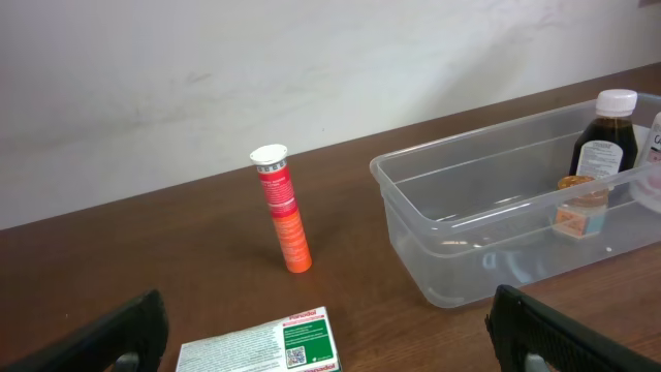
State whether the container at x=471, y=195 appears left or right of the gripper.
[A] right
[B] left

[A] right

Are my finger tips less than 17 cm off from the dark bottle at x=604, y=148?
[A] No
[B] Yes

[A] No

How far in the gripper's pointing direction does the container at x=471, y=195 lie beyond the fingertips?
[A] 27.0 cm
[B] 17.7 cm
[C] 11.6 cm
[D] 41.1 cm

[A] 27.0 cm

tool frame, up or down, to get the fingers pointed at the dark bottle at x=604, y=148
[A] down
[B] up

[A] down

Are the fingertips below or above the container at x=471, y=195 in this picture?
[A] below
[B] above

[A] below

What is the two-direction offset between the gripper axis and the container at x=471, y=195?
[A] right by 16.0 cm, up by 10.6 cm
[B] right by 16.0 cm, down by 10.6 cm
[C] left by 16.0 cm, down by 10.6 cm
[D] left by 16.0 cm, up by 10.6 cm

[B] right by 16.0 cm, down by 10.6 cm

